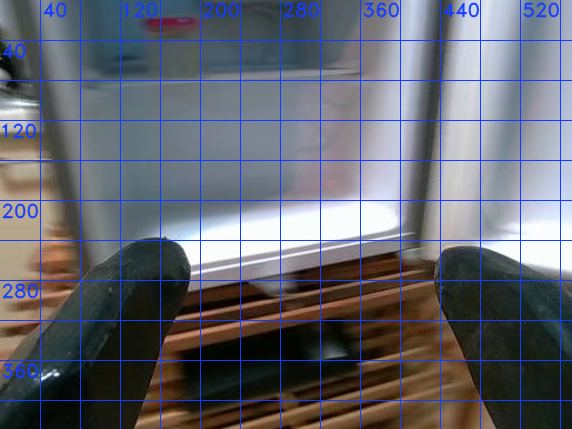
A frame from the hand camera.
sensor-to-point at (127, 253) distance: 8 cm
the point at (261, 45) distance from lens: 75 cm
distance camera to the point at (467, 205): 44 cm
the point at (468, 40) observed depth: 41 cm
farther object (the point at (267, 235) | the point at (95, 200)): The point at (267, 235)
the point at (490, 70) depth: 39 cm
